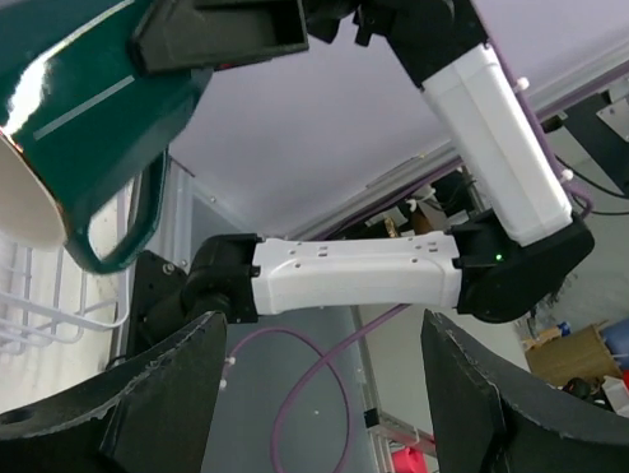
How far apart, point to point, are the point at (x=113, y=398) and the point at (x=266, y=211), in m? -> Around 0.769m
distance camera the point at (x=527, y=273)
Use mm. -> Around 411mm
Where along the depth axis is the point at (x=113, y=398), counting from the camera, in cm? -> Around 8.1cm
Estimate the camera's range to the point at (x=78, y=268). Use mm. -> Around 508mm
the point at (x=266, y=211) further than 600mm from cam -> Yes
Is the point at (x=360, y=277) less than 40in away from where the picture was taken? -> Yes
